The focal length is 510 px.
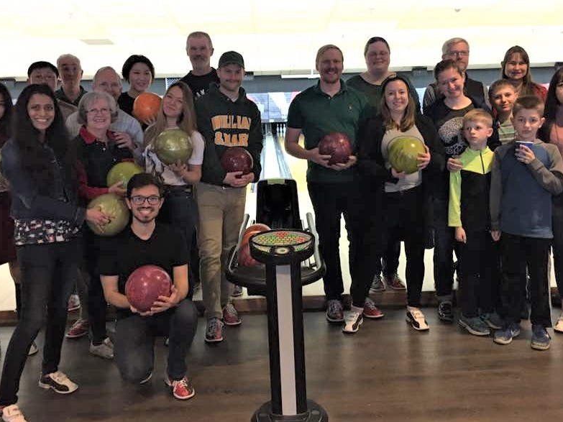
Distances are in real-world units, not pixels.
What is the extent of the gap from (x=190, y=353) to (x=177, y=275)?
1.59 feet

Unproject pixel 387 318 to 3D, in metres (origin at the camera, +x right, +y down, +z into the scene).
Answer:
(0.48, 0.48, 2.28)

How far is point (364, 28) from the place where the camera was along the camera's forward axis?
234 inches

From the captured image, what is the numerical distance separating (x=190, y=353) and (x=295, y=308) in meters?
0.76

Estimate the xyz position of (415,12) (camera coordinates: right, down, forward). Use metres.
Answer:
(1.40, -2.07, 5.32)

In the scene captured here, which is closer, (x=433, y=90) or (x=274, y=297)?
(x=274, y=297)

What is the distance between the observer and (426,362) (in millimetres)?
1867

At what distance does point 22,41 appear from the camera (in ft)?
20.1

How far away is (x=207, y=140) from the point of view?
2003 millimetres

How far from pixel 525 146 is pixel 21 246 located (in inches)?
67.2

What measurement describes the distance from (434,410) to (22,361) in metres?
1.26

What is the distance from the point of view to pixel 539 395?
162 cm

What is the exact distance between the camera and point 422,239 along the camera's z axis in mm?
2080

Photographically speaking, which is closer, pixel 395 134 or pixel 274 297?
pixel 274 297

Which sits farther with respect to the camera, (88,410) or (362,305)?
(362,305)

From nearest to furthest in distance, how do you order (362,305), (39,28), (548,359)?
(548,359) < (362,305) < (39,28)

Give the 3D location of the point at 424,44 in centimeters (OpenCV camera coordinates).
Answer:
(200, -232, 712)

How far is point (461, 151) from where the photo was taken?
2013 mm

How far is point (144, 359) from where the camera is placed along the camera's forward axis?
1665 millimetres

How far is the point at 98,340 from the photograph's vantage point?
2021 millimetres

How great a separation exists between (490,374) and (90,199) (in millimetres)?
1504

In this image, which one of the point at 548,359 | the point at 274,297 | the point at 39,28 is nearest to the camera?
the point at 274,297

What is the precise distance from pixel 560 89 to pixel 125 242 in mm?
1641
